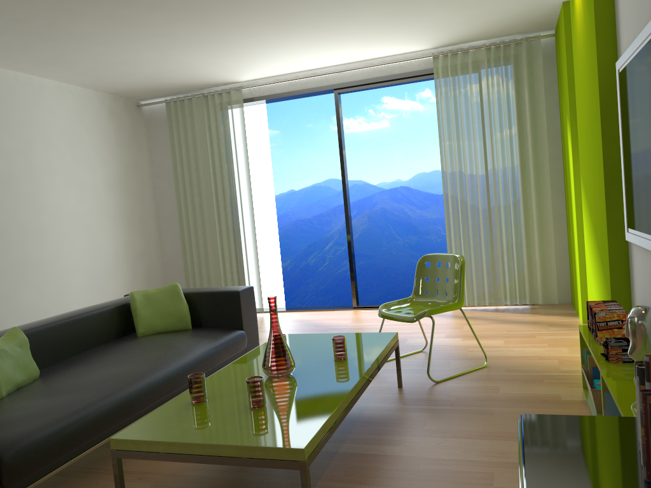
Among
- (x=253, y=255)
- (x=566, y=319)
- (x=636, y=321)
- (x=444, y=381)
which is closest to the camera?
(x=636, y=321)

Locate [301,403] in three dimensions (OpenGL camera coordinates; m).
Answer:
(-0.10, -0.67, -2.38)

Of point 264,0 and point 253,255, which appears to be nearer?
point 264,0

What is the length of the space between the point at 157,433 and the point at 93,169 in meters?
4.45

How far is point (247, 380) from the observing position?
2.40m

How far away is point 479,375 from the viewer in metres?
3.61

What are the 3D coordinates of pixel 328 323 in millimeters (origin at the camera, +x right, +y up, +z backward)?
(29, -800, -5651)

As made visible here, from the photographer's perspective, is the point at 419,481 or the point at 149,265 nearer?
the point at 419,481

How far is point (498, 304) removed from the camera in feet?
18.6

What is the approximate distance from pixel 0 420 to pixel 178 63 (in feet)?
12.5

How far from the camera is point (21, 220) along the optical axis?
505 cm

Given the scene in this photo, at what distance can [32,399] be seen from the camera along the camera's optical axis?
2702 millimetres

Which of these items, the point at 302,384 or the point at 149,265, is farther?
the point at 149,265

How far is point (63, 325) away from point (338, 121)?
3.71m

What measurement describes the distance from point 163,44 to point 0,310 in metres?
2.64

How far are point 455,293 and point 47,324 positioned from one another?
260 centimetres

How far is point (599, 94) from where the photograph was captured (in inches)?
122

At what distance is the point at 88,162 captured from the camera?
588 centimetres

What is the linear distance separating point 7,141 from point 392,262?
340 inches

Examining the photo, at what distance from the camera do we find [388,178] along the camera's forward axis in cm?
1222

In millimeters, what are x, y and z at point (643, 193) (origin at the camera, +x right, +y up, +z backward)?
(1426, 226, -2527)

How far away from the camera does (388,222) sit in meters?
12.3

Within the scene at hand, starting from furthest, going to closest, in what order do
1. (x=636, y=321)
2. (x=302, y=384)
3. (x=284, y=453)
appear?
(x=302, y=384) → (x=636, y=321) → (x=284, y=453)
